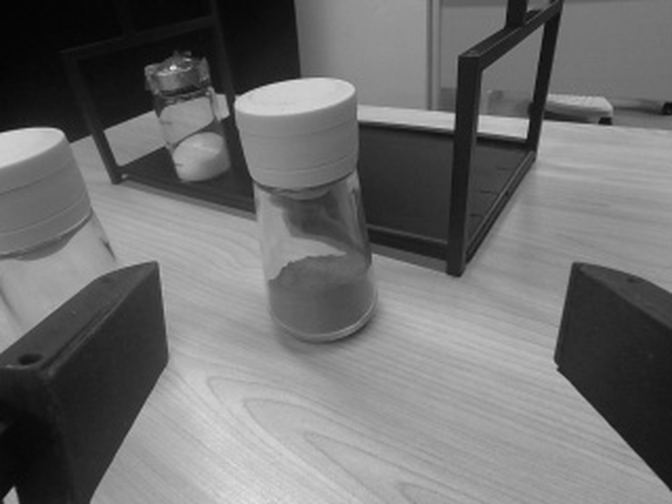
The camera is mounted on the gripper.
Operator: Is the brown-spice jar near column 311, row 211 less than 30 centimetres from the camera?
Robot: yes
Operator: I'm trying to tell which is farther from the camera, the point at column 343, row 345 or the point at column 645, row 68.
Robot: the point at column 645, row 68
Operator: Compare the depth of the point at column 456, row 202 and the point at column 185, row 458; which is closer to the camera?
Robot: the point at column 185, row 458
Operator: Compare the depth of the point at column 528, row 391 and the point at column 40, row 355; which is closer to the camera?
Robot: the point at column 40, row 355
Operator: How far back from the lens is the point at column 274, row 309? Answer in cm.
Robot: roughly 28.3 centimetres
